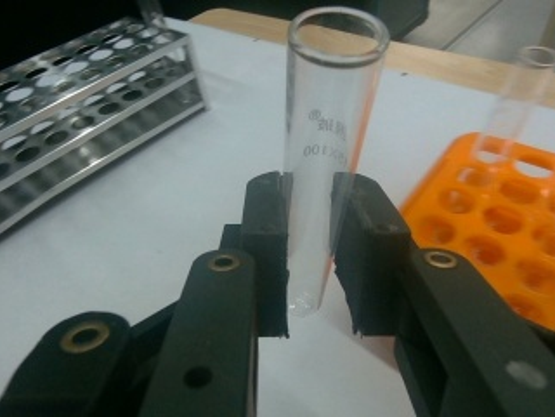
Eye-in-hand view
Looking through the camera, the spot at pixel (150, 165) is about 0.32 m away.
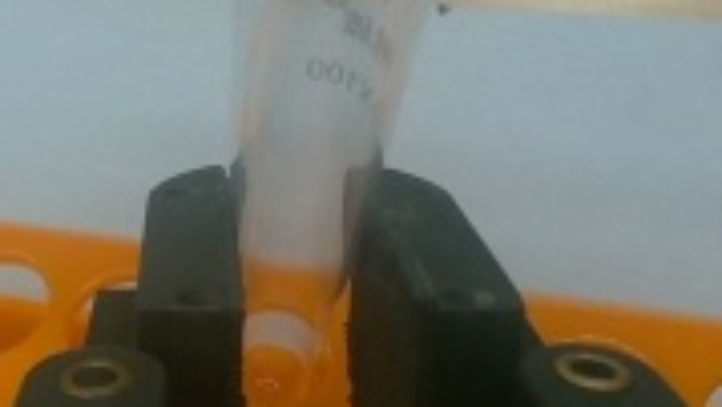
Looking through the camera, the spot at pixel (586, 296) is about 0.19 m away.
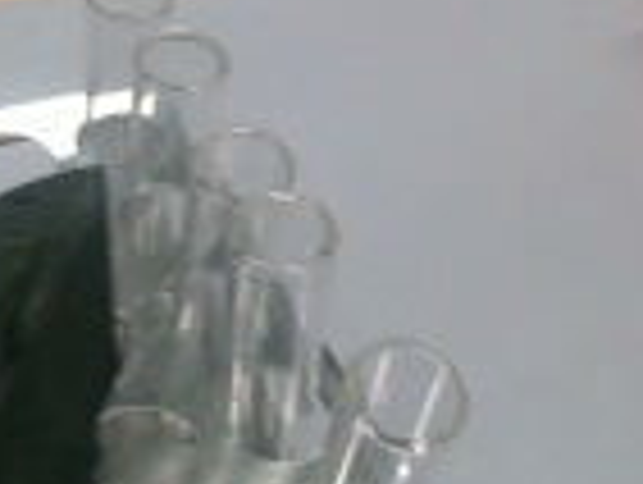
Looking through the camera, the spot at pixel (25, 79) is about 0.32 m away.
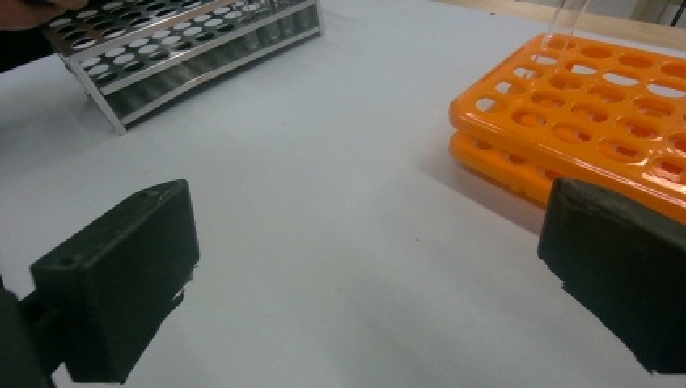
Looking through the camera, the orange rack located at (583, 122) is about 0.18 m away.
